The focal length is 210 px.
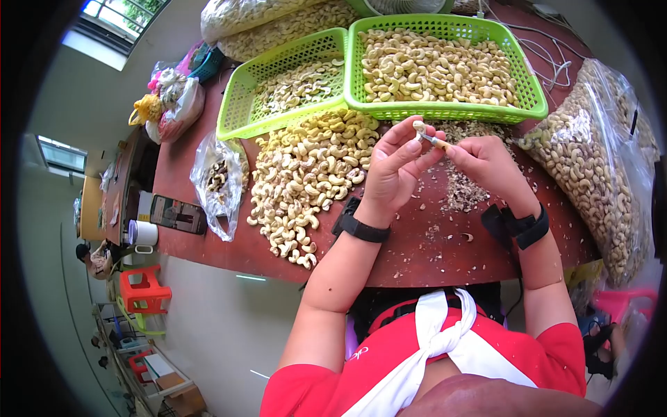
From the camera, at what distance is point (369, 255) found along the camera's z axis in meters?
0.302

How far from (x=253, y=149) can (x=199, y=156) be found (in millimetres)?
131

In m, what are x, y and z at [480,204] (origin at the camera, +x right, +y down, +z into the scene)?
(0.226, -0.008, 0.302)

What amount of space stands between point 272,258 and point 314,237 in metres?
0.103

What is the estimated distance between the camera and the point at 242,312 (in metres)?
0.989

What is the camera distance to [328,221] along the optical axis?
0.377m

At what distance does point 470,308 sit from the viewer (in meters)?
0.211

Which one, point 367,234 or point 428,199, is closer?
point 367,234

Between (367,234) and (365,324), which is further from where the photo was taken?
(365,324)

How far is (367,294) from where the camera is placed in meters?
0.428

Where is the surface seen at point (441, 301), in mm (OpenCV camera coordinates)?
(149, 140, 281)

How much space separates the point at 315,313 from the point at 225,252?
297 mm

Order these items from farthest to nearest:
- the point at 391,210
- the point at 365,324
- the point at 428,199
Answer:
the point at 365,324 → the point at 428,199 → the point at 391,210

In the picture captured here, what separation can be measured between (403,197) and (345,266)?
0.123 metres

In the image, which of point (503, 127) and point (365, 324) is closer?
point (503, 127)

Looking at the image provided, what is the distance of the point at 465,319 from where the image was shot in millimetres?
195

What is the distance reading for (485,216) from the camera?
24.9 cm

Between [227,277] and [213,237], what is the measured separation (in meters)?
0.752

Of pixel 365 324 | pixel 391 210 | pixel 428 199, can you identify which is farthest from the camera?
pixel 365 324

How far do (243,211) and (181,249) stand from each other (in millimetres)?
307

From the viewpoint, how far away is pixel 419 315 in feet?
0.818

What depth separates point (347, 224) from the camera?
0.292 metres

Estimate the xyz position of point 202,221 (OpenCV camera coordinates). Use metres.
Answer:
(-0.364, 0.030, 0.467)
